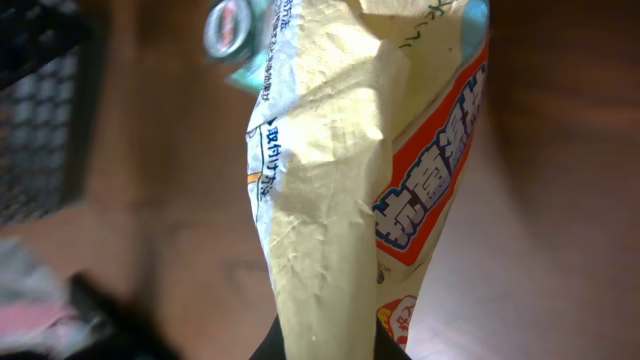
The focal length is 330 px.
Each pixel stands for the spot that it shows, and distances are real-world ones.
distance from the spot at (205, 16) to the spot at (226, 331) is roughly 0.377 m
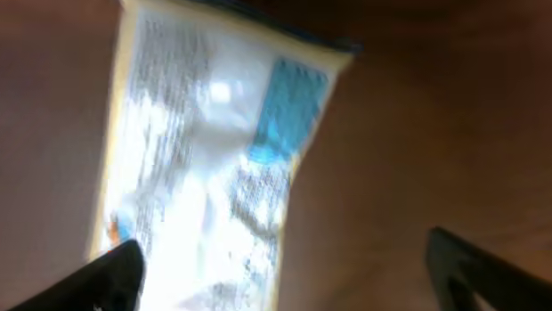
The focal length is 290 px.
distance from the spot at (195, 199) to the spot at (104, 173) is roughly 0.059 m
